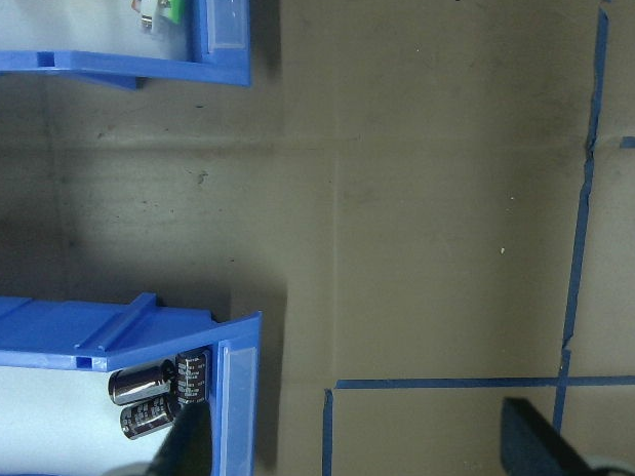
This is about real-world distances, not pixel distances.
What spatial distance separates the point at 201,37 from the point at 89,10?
106mm

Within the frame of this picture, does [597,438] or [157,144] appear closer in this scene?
[157,144]

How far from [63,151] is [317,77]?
9.21 inches

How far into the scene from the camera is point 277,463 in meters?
0.492

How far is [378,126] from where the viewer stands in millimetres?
420

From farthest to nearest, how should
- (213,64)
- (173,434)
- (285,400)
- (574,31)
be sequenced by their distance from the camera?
(285,400)
(574,31)
(213,64)
(173,434)

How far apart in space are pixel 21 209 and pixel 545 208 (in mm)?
480

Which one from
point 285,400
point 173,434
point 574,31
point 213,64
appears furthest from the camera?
point 285,400

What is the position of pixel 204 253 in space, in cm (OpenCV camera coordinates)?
(-10.5, 1.5, 44.3)

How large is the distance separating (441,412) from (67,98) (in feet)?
1.510

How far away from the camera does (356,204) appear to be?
43.5 cm

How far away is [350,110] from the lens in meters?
0.417

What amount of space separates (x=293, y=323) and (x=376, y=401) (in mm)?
118

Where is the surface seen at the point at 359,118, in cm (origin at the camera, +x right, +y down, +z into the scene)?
(3.7, -10.5, 41.8)

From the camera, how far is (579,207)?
0.438m

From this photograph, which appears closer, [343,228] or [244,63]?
[244,63]

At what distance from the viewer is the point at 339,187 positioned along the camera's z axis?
0.431m

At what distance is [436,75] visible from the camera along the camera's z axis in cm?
41.1

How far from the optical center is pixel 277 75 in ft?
1.344

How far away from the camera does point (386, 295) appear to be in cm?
45.4

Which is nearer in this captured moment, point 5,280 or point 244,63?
point 244,63

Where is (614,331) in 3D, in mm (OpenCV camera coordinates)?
(294, 93, 465)

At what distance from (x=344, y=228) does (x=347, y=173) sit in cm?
5.0
